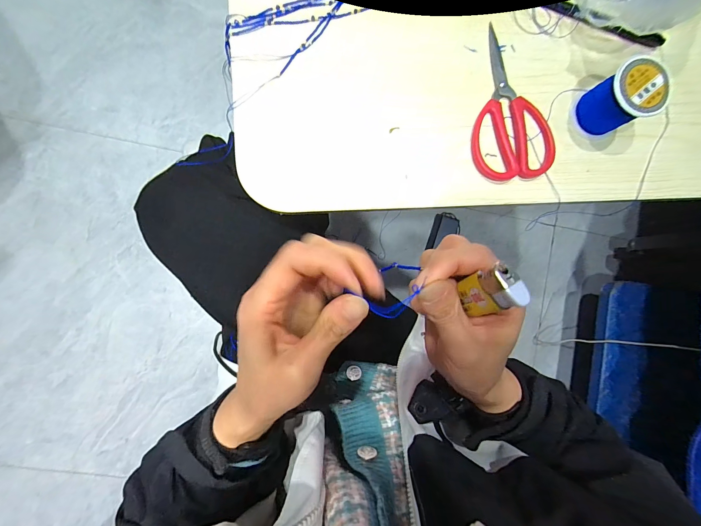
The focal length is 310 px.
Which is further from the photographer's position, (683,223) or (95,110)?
(95,110)

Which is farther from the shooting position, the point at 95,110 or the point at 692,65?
the point at 95,110

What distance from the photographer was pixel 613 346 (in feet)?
2.40

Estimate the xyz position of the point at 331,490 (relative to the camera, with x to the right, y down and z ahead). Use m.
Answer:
(-0.013, 0.162, 0.223)

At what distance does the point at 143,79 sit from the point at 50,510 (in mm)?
1079

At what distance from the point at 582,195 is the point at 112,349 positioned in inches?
39.60

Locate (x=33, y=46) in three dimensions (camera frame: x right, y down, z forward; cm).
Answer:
(-74.5, -50.9, 73.6)

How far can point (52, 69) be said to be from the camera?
74.3cm

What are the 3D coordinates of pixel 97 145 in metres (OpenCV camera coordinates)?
(-0.607, -0.282, 0.751)

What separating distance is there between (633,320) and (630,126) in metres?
0.64

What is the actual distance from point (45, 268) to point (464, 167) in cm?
94.7

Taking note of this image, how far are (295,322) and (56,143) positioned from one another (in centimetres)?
91.2

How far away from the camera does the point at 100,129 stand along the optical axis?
755 millimetres

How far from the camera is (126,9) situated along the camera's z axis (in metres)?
0.76

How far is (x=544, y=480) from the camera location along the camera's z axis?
0.729 ft

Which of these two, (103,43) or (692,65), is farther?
(103,43)

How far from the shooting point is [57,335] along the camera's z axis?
2.516ft

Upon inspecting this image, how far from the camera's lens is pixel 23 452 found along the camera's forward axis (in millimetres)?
764

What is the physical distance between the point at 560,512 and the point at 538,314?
0.81 metres

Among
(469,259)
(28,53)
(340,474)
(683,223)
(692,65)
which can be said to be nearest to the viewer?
(469,259)

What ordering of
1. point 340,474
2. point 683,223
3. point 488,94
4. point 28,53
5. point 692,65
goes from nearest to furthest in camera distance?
point 340,474 → point 488,94 → point 692,65 → point 683,223 → point 28,53

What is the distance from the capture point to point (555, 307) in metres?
0.89

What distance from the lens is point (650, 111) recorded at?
11.25 inches
